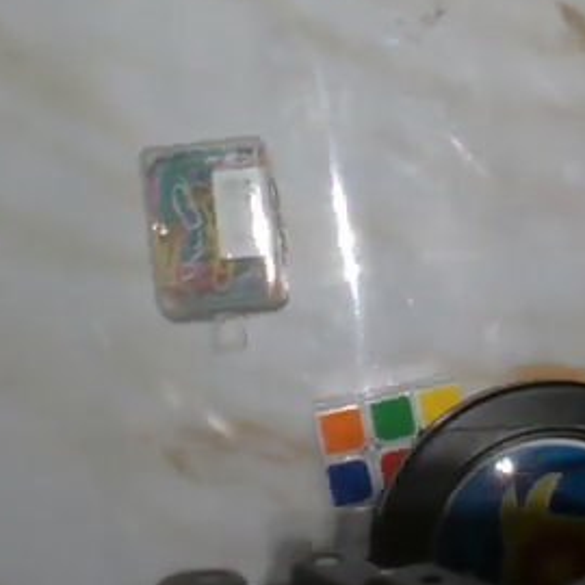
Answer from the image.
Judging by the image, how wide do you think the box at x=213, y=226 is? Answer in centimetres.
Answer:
5 centimetres
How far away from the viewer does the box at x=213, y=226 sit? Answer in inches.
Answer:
16 inches
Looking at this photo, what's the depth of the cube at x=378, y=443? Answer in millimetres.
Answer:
359 millimetres
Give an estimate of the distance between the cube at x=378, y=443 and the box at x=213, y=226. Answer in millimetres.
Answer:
113 millimetres
